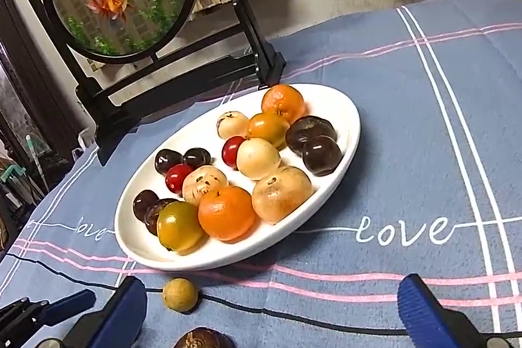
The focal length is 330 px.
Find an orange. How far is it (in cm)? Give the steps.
Location: (226, 214)
Edge pixels: (199, 223), (252, 205)
Size in the image = sqrt((252 - 199)**2 + (223 - 205)**2) = 56 px
Actual size ~ 4.3 cm
Distance from the camera = focal length * actual size / size in the image = 330 * 4.3 / 56 = 25.3 cm
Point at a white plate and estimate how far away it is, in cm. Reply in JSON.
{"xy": [324, 101], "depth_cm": 32.3}
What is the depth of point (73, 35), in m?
0.452
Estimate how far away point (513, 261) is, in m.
0.144
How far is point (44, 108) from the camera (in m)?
1.296
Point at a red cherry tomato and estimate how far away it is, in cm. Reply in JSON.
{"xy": [176, 174], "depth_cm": 31.8}
